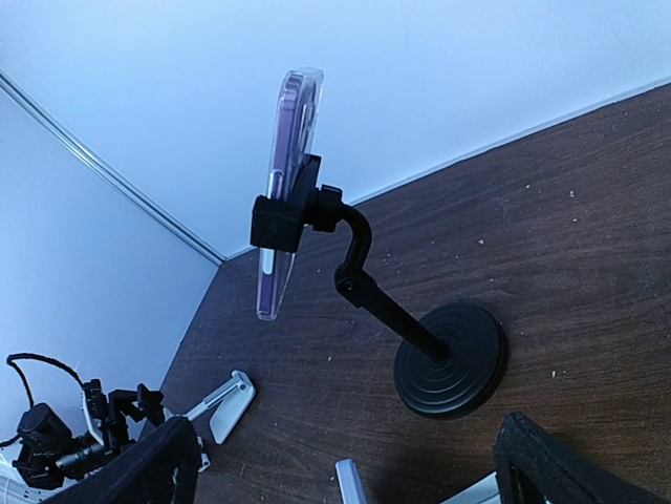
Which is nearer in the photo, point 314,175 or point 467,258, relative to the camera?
point 314,175

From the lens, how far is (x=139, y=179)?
834 millimetres

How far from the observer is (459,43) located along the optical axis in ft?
1.23

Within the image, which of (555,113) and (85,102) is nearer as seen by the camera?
(555,113)

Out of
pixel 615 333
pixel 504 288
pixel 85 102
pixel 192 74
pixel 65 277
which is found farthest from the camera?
pixel 65 277

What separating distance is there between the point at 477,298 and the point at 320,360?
21.2 centimetres

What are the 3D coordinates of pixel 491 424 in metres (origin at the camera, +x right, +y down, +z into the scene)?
(0.118, 0.137, 0.240)

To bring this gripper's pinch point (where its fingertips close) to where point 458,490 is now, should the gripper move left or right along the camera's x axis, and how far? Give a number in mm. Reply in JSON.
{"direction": "right", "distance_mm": 89}

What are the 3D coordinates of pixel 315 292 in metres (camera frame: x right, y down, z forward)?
(-0.039, 0.064, 0.541)

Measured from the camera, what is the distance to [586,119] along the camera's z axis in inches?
13.56

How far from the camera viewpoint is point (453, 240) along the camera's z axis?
1.310 ft

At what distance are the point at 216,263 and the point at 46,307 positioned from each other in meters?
0.51

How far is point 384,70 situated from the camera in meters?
0.44

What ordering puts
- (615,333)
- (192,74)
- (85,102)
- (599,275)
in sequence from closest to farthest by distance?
(615,333), (599,275), (192,74), (85,102)

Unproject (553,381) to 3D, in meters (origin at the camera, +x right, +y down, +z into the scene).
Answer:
(0.161, 0.100, 0.225)

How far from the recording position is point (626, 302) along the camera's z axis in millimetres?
213

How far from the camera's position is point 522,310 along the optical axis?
28.3 cm

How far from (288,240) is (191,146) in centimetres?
62.2

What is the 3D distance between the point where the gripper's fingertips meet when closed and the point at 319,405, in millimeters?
318

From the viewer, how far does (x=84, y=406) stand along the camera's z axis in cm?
35.1

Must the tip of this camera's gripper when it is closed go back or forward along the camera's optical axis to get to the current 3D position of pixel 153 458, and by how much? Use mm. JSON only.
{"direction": "back", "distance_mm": 24}

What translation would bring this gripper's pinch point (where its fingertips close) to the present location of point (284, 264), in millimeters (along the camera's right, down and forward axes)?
(-33, -47, 105)

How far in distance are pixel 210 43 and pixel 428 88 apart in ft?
1.14

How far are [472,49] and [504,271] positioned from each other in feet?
0.91

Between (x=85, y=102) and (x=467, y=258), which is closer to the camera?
(x=467, y=258)

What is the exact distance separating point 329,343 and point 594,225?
0.33m

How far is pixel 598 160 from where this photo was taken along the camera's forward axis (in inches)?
11.99
